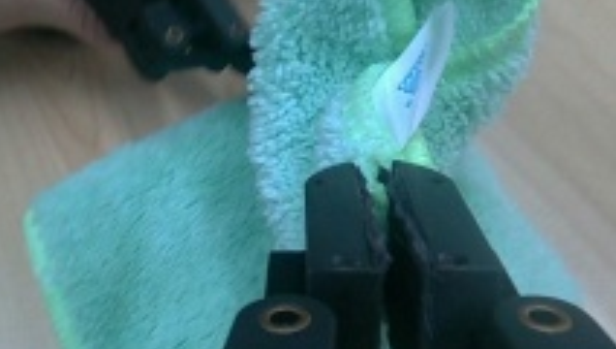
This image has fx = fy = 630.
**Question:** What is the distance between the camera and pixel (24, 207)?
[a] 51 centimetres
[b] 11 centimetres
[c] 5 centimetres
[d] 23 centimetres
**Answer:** [d]

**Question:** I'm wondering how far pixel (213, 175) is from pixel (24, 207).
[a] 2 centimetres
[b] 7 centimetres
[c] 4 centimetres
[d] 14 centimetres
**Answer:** [b]

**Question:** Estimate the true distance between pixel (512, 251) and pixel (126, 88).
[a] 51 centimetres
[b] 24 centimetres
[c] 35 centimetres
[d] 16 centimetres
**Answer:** [d]

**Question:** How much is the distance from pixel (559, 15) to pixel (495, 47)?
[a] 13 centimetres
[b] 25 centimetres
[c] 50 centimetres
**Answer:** [a]

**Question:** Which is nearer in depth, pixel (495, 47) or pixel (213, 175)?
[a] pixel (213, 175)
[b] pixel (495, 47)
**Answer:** [b]

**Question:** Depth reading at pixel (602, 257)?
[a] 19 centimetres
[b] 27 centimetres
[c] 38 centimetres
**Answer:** [a]

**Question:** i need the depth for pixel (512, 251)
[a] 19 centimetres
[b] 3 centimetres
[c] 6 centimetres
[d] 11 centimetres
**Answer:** [a]

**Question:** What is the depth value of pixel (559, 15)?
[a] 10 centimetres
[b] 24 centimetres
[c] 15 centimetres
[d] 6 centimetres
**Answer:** [b]

